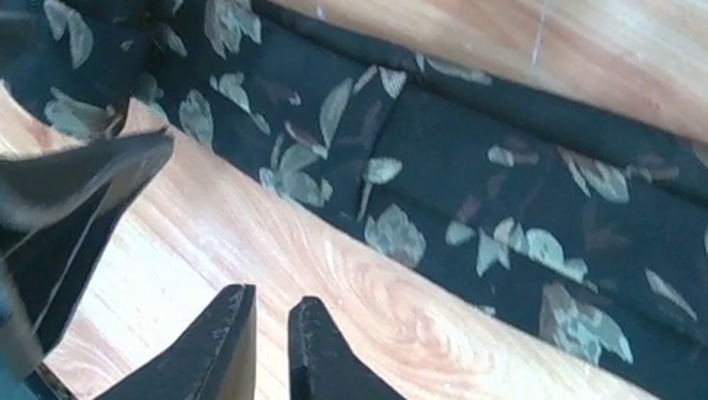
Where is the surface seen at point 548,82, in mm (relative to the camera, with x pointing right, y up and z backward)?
(54, 33, -219)

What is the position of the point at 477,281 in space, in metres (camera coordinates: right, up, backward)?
(0.037, -0.025, -0.232)

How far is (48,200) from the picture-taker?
17.4 cm

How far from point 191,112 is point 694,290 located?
0.177 m

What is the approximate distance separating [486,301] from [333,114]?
74mm

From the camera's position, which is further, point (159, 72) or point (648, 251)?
point (159, 72)

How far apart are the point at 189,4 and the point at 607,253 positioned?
6.22 inches

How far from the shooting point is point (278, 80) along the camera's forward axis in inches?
9.70

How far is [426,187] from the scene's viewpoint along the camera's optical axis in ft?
0.756

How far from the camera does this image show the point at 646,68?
205mm

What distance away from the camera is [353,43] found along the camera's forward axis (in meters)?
0.239

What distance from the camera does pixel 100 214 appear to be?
0.218 m

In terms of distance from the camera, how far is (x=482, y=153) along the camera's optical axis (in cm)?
21.8

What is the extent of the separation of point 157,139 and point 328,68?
57 millimetres

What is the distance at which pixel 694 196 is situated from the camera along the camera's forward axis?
0.200 meters

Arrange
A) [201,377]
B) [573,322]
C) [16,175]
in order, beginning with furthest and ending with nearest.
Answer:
[573,322], [16,175], [201,377]

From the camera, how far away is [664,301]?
7.96 inches

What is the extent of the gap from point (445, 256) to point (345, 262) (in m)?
0.046

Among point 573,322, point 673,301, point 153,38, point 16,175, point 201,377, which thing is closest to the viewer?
point 201,377

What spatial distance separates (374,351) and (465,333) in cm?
3.7

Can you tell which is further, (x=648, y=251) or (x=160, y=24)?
(x=160, y=24)

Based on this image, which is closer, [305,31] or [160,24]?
[305,31]

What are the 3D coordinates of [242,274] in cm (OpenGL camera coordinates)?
(-4.4, -2.9, -29.5)
